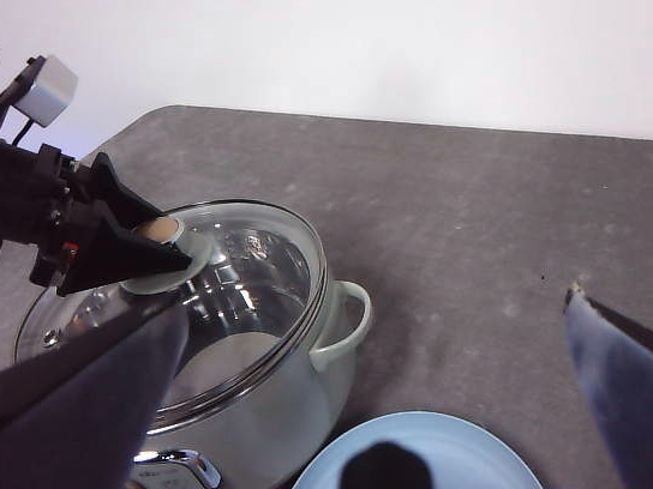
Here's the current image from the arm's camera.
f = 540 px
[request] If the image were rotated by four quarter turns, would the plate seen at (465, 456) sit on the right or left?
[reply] Right.
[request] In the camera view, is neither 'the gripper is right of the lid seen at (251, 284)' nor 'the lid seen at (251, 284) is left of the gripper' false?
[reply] Yes.
